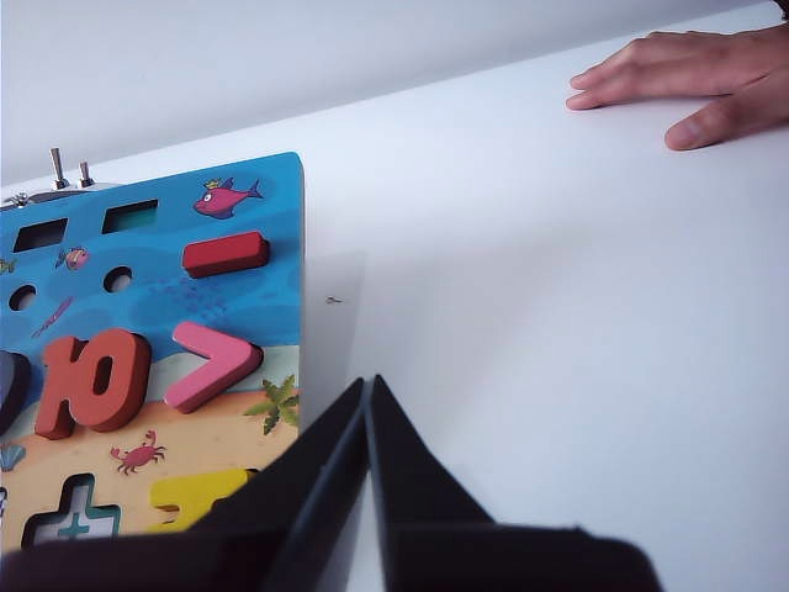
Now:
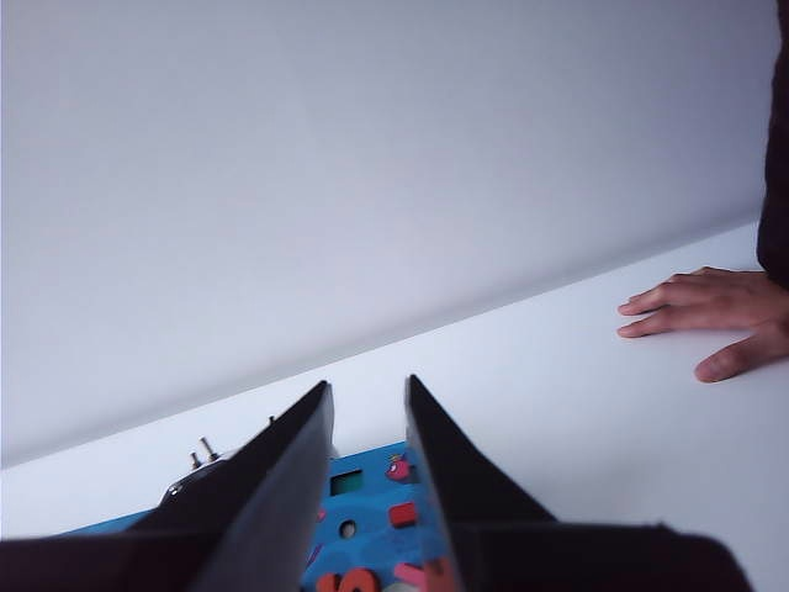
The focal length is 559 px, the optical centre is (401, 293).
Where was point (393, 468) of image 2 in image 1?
[208, 197]
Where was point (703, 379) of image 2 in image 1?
[673, 146]
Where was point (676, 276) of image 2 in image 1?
[652, 34]
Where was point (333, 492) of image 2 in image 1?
[107, 229]
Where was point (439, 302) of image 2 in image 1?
[342, 76]
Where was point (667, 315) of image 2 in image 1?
[635, 74]
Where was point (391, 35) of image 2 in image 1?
out of view
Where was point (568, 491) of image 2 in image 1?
[472, 268]
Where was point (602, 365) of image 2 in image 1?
[540, 137]
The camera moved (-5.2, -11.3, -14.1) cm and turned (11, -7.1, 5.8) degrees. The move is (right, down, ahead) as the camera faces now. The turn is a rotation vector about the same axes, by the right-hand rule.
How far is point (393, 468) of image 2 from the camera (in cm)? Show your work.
Match in image 1: (208, 197)
Lens distortion: small
With the camera's turn undone = (208, 197) rotated by (-11, 7.1, -5.8) degrees = (282, 322)
Disparity in y = 322 − 468 = -146 px
Pixels from centre = 322 − 293 = 29 px
Depth = (focal length × move down − pixels from centre × move ahead) / disparity = (559 × (-11.3) − 29 × (-14.1)) / (-146) = (-6316.7 − (-408.9)) / (-146) = -5907.8 / (-146) = 40.5 cm
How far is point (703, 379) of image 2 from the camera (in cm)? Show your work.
Match in image 1: (673, 146)
Lens distortion: small
With the camera's turn undone = (673, 146) rotated by (-11, 7.1, -5.8) degrees = (740, 220)
Disparity in y = 220 − 379 = -159 px
Pixels from centre = 220 − 293 = -73 px
Depth = (focal length × move down − pixels from centre × move ahead) / disparity = (559 × (-11.3) − (-73) × (-14.1)) / (-159) = (-6316.7 − 1029.3) / (-159) = -7346 / (-159) = 46.2 cm
